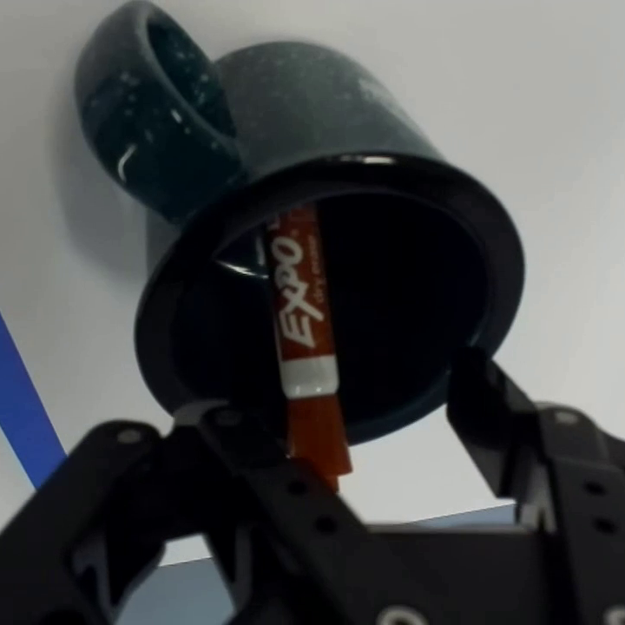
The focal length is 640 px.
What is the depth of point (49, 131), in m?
0.22
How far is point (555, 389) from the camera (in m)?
0.35
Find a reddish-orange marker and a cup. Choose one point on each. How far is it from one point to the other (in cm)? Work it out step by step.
Reddish-orange marker: at (302, 318), depth ≈ 18.1 cm
Cup: at (245, 135), depth ≈ 15.6 cm
Difference in the image plane ≈ 4.8 cm
Depth difference = 18.1 − 15.6 = 2.5 cm
Distance = √(difference in the image plane² + depth difference²) = √(4.8² + 2.5²) = 5.4 cm
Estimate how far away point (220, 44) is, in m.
0.21
